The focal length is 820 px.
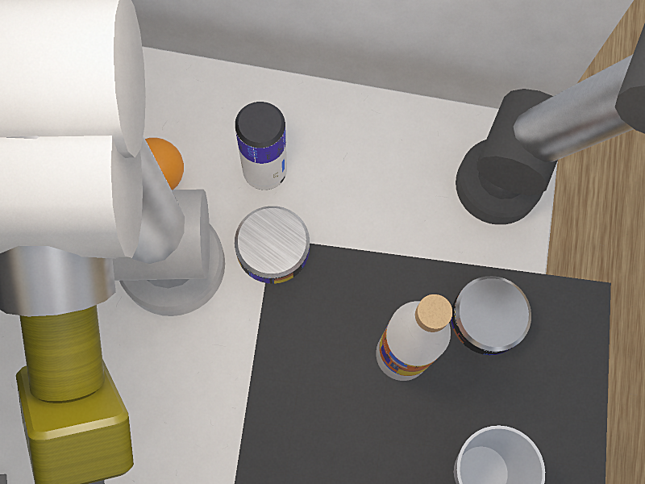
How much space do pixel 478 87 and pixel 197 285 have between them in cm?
45.3

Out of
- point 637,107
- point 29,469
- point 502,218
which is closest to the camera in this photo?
point 637,107

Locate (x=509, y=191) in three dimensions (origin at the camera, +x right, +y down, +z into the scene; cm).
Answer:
(20.3, -5.4, 88.9)

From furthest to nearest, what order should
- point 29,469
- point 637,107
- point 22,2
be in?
point 29,469 → point 637,107 → point 22,2

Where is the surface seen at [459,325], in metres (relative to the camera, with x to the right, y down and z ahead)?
(0.150, 0.092, 0.905)

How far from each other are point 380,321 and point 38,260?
53.6cm

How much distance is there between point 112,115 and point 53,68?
3.7 centimetres

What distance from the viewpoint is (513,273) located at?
3.141 ft

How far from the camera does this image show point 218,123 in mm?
1003

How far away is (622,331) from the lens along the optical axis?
61.47 inches

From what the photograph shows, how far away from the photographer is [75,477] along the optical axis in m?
0.473

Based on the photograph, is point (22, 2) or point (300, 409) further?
point (300, 409)

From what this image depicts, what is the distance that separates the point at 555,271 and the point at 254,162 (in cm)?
88.4

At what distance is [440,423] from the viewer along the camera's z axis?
906 mm

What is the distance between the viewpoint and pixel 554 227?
1.618 m

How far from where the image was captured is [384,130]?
3.303 feet

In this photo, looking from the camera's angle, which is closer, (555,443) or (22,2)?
(22,2)

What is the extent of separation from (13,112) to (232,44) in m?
0.681

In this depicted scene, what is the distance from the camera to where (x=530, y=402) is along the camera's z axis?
36.02 inches

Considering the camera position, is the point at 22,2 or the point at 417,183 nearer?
the point at 22,2

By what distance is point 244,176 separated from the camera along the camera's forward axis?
97.0cm

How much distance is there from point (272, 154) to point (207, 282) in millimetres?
160

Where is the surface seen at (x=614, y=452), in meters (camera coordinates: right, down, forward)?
(0.532, 0.384, 1.496)
